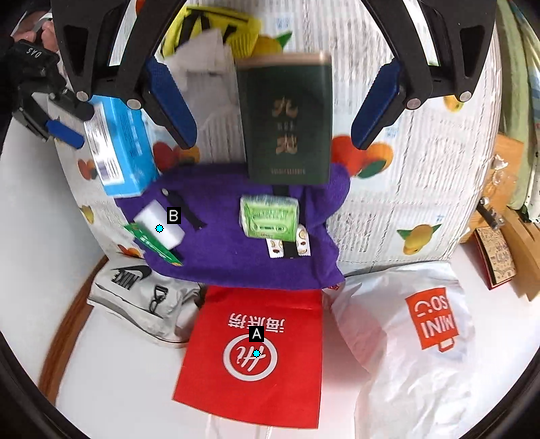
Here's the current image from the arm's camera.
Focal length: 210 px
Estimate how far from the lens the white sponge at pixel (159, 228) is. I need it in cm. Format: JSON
{"answer_cm": 30}
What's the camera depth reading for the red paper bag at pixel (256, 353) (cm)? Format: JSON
{"answer_cm": 26}
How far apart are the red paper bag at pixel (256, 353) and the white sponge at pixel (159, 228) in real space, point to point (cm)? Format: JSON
{"answer_cm": 25}
